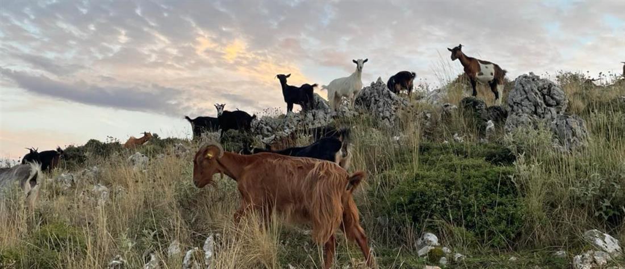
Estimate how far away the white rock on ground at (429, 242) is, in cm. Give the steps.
Opposite edges: (416, 252), (438, 238)
Actual size ≈ 29.9 cm
Size in pixels = sqrt((438 - 416)^2 + (252 - 238)^2) = 26 px
Focal length ≈ 520 px
Depth = focal length * actual size / size in pixels = 520 * 29.9 / 26 = 598.0 cm
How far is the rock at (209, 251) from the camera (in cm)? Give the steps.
Opposite edges: (210, 234), (210, 268)
Actual size ≈ 37.4 cm
Size in pixels = 268 - 234 = 34 px
Depth = focal length * actual size / size in pixels = 520 * 37.4 / 34 = 572.0 cm
